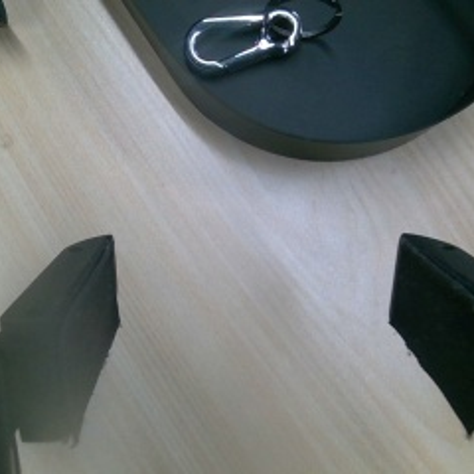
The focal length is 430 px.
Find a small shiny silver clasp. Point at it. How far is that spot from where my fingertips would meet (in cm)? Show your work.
Where the fingertips would meet: at (250, 261), depth ≈ 11.2 cm
Small shiny silver clasp: at (279, 24), depth ≈ 17.9 cm
Ahead = object depth - fingertip depth = 17.9 - 11.2 = 6.7 cm
Right of the fingertips ≈ 1.8 cm
Down from the fingertips ≈ -9.5 cm
Straight-line distance = sqrt(ahead^2 + right^2 + down^2) = sqrt(6.7^2 + 1.8^2 + (-9.5)^2) = 11.8 cm
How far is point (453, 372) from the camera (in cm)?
7.8
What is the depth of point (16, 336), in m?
0.066
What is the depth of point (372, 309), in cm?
17.7
